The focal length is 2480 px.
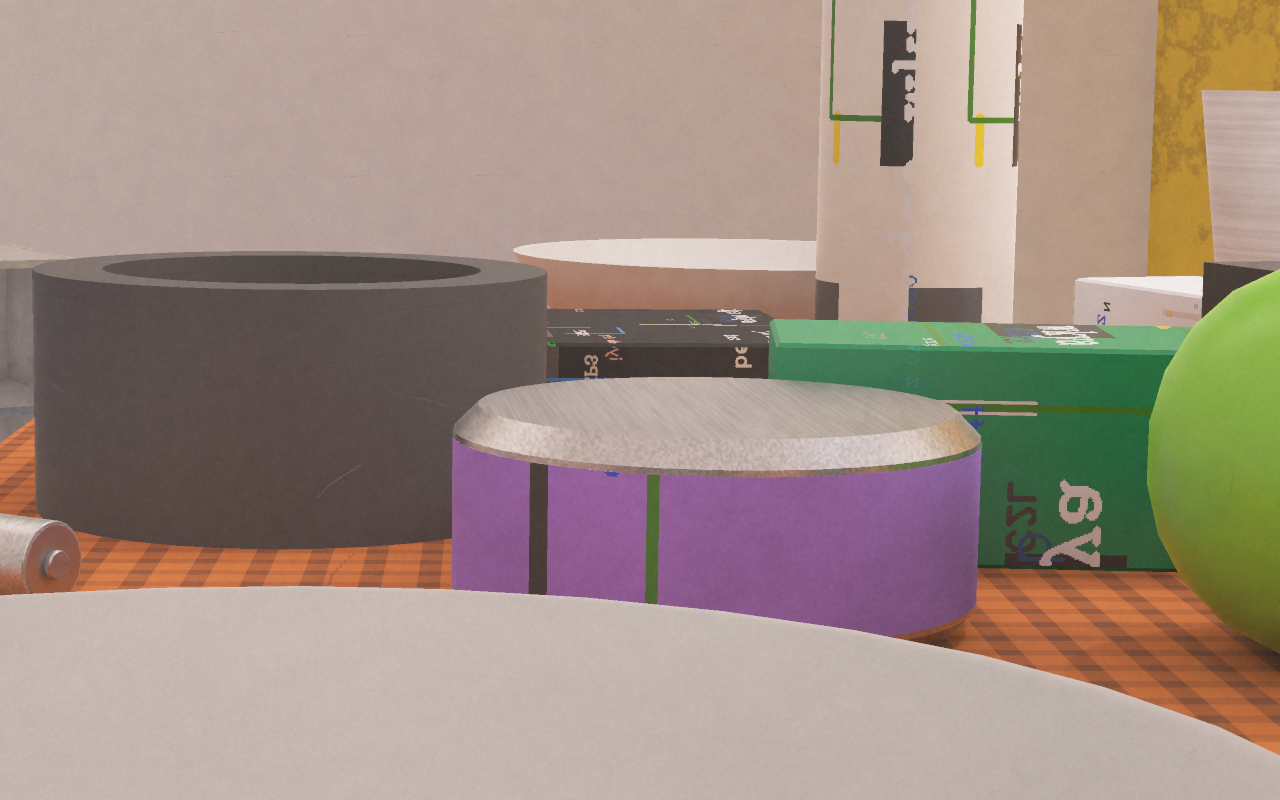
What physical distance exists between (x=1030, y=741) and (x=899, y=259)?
39.7 cm

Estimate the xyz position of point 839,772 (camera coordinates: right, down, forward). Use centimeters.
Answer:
(2.1, 3.9, 26.0)

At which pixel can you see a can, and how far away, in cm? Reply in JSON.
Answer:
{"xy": [724, 500], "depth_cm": 35.9}

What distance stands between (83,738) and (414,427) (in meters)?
0.191

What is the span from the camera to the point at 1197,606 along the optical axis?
1.377ft

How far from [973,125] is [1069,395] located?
0.679 ft

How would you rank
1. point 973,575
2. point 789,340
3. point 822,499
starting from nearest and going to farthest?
point 822,499 < point 973,575 < point 789,340

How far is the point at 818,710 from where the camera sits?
0.270 metres

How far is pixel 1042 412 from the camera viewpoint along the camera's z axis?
44.5 centimetres

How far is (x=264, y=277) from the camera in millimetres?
538

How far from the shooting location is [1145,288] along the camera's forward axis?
0.644 metres

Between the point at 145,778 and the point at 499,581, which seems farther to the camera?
the point at 499,581

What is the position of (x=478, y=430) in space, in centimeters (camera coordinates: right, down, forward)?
(-2.5, 0.5, 38.4)

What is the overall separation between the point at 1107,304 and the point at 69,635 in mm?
421

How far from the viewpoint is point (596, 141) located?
11.100 feet

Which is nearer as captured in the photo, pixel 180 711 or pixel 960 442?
pixel 180 711

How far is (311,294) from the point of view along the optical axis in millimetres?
452

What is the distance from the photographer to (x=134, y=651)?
288mm
